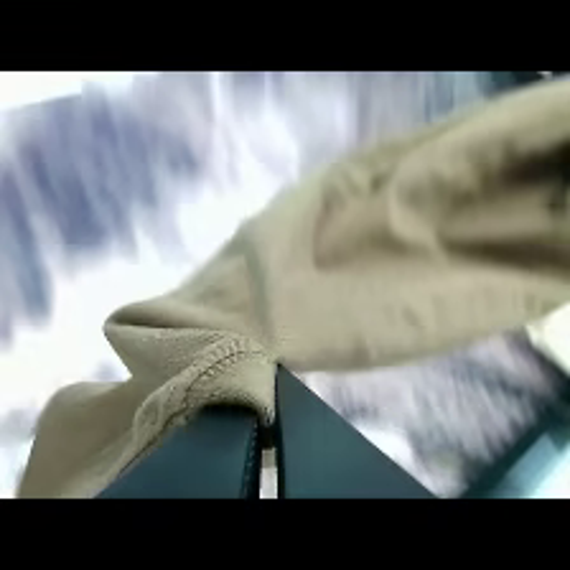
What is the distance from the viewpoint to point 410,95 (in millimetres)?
1043

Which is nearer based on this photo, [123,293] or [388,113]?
[123,293]

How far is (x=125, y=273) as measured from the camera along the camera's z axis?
28.03 inches

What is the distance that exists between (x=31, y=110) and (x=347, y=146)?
1.486 feet

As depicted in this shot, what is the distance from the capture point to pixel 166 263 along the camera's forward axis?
73.8 cm

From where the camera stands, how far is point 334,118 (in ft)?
3.13

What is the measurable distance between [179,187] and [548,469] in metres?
0.59

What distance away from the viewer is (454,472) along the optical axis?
73.4 cm

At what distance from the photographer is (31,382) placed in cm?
61.6

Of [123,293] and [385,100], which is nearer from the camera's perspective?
[123,293]

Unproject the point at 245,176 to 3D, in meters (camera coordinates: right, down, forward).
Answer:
(-0.028, -0.163, 0.842)

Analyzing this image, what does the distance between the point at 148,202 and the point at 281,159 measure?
0.707 ft

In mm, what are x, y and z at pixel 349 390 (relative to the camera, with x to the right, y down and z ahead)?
(102, 116, 742)

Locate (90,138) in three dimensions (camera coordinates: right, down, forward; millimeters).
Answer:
(-224, -199, 779)

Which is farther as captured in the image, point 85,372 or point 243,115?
point 243,115

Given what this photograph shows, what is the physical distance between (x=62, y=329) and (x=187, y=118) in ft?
1.19

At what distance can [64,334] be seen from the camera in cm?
65.2

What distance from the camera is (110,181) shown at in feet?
2.50

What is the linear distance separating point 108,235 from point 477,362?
1.676ft

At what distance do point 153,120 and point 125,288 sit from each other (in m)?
0.26

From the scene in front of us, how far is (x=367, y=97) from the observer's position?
1001 millimetres
